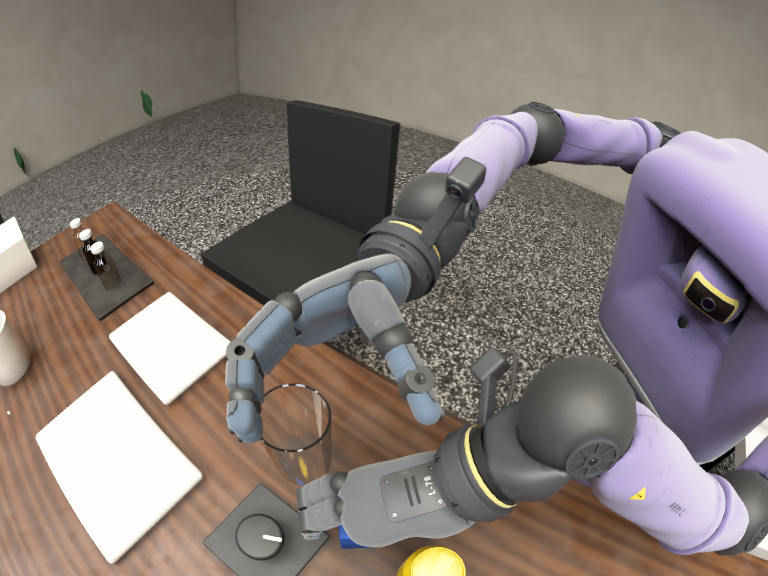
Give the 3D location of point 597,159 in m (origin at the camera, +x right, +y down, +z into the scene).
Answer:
(0.336, -0.202, 0.516)

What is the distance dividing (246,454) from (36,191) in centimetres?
381.6

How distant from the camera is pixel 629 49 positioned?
2061mm

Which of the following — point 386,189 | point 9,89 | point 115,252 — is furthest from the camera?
point 9,89

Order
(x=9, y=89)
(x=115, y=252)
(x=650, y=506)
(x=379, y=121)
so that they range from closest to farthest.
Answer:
(x=650, y=506)
(x=115, y=252)
(x=379, y=121)
(x=9, y=89)

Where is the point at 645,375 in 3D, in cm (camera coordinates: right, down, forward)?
(47.7, 16.0, 57.4)

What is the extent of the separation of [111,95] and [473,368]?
4639mm

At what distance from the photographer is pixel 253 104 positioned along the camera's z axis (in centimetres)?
407.6

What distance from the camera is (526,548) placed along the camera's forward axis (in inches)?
12.74

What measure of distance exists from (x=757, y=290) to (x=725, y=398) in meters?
0.17

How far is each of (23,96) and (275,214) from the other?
3591mm

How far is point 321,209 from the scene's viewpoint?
127.8 cm

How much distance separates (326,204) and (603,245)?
1.91 meters

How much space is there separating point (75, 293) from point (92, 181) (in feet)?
9.50

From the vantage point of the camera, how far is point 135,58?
306.8 cm

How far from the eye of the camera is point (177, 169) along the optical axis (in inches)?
104.20

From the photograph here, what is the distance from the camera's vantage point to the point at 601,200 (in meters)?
2.76

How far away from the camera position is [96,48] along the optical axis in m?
2.62

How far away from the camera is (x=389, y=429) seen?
0.43 metres

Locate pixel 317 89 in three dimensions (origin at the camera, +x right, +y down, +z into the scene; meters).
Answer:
(-0.750, -2.240, 3.887)

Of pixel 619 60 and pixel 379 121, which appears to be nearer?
pixel 379 121

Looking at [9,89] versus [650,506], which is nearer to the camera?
[650,506]

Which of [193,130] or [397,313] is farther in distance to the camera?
[193,130]
